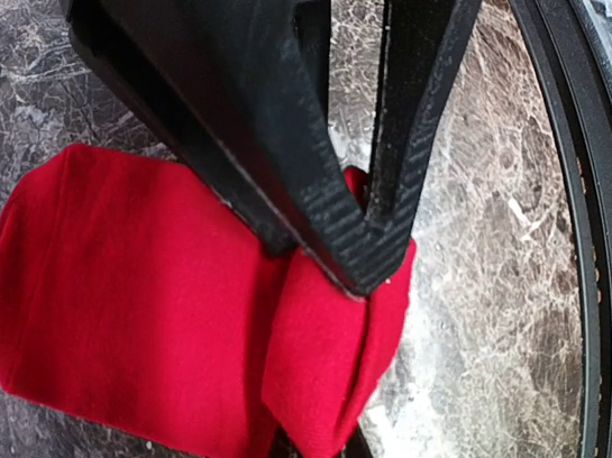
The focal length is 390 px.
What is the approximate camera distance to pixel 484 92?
0.127 m

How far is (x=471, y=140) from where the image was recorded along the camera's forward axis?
0.122m

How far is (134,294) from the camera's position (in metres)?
0.098

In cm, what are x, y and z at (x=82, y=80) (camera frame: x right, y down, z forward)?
(-7.9, -5.2, 11.4)

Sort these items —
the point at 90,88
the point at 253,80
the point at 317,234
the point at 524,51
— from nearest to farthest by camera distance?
1. the point at 253,80
2. the point at 317,234
3. the point at 90,88
4. the point at 524,51

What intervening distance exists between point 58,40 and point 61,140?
0.046 meters

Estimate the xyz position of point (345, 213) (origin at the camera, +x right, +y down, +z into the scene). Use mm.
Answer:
(7, -3, 64)

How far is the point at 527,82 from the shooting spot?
13.1cm

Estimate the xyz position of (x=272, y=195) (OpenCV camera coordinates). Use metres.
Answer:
(-0.005, -0.005, 0.059)

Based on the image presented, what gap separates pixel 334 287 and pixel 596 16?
204mm

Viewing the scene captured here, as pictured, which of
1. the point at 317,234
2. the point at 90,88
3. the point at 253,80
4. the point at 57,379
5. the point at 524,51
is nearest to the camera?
the point at 253,80

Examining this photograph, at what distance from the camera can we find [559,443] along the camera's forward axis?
10.5 centimetres

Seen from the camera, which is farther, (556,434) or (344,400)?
(556,434)

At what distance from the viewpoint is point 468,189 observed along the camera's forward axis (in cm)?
11.9

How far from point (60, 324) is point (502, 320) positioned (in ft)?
0.446

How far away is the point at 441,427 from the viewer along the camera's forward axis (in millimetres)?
104

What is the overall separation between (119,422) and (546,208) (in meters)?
0.156

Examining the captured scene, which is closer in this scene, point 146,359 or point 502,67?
point 146,359

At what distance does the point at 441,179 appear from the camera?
119 mm

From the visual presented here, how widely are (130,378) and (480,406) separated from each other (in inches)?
4.17

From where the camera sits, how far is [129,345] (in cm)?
9.6

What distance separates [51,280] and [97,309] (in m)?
0.018

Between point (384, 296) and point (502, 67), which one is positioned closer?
point (384, 296)
